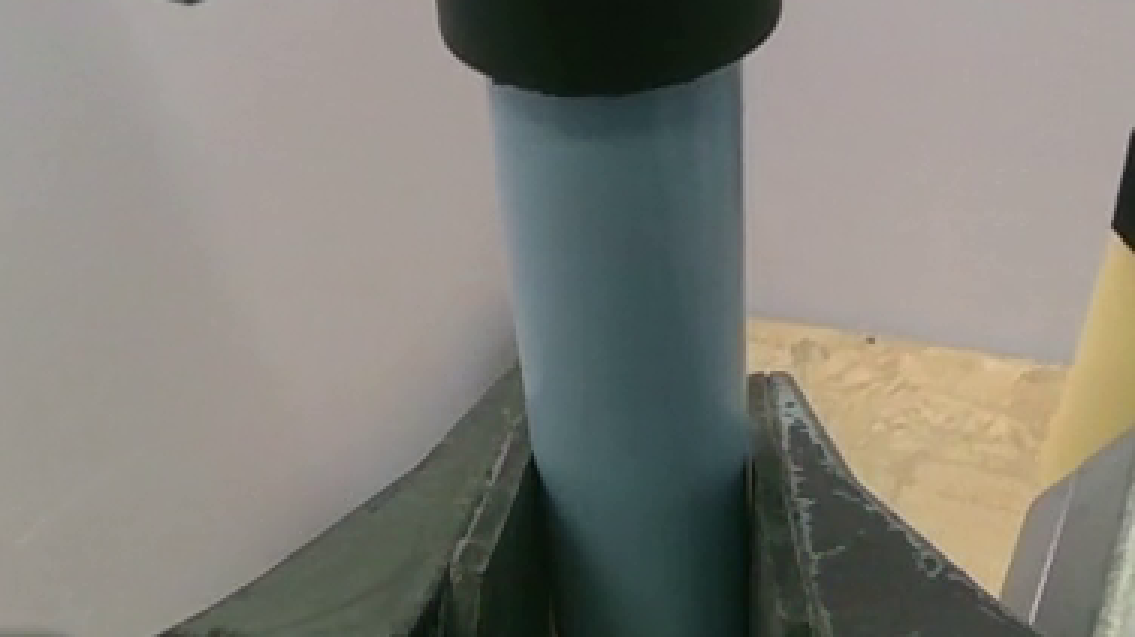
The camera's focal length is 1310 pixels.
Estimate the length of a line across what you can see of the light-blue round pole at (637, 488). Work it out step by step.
Physical size ≈ 1.6 cm
Edge pixels: (546, 496), (742, 481)
Size in pixels = sqrt((742 - 546)^2 + (496 - 481)^2) = 197 px
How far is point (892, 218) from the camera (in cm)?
71.4
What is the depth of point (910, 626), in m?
0.08
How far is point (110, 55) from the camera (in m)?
0.45
